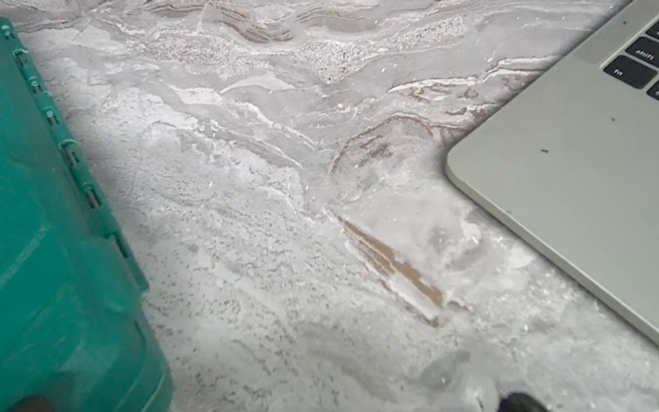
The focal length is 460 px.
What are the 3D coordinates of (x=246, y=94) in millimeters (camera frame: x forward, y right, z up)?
(229, -44, 54)

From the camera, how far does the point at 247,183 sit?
0.197 metres

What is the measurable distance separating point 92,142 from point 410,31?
17.7cm

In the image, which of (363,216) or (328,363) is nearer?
(328,363)

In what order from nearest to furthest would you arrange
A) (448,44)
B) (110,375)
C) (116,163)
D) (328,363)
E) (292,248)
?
(110,375) → (328,363) → (292,248) → (116,163) → (448,44)

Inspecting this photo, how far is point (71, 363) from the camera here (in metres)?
0.104

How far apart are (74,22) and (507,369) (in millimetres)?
293

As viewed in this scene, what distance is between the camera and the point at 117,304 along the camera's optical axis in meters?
0.114

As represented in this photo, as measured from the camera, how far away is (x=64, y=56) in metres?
0.251

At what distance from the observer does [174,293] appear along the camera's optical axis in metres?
0.169

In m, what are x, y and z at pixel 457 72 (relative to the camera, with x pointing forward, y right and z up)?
(0.232, 0.062, 0.063)

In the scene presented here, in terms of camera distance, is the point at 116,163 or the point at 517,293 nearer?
the point at 517,293

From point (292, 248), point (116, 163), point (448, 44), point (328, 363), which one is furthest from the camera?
point (448, 44)

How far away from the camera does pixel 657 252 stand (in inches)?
6.85

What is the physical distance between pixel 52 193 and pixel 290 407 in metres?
0.097

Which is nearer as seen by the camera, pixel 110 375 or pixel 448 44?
pixel 110 375

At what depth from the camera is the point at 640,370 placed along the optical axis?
156mm

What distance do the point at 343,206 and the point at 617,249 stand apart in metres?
0.098

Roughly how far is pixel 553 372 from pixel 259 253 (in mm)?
104

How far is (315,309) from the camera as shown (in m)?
0.167

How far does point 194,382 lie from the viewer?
0.503ft

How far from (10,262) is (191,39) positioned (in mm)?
176

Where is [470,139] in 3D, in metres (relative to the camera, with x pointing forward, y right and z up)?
(0.203, 0.059, 0.028)
